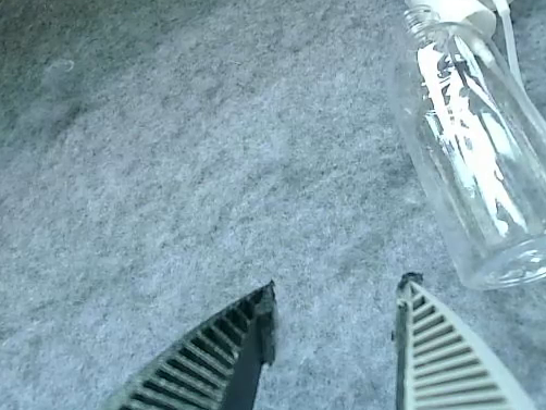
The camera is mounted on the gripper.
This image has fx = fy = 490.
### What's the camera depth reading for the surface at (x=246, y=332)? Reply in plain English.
The depth at the surface at (x=246, y=332) is 110 mm.

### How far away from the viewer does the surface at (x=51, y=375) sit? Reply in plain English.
From where the picture was taken, the surface at (x=51, y=375) is about 209 mm away.

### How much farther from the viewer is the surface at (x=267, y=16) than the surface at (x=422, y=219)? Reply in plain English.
The depth of the surface at (x=267, y=16) minus the depth of the surface at (x=422, y=219) comes out to 81 mm.

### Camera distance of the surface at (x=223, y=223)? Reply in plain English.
The camera sees the surface at (x=223, y=223) at a depth of 213 mm.

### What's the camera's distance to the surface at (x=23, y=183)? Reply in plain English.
The distance from the camera to the surface at (x=23, y=183) is 274 mm.

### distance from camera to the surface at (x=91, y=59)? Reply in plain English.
Seen from the camera, the surface at (x=91, y=59) lies at a depth of 302 mm.

